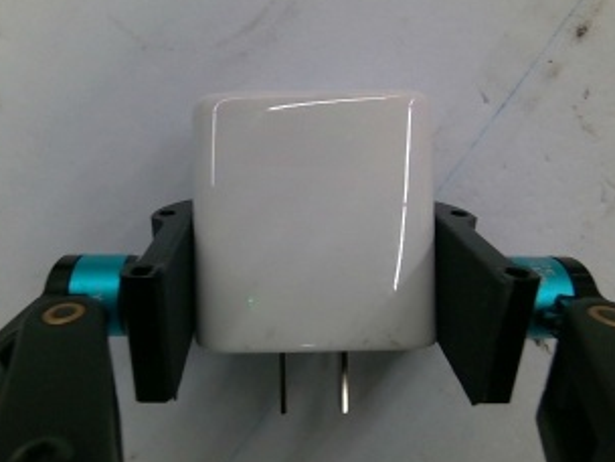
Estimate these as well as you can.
1. width of the glossy white plastic charger block at x=314, y=191 in inches?
1.7 inches.
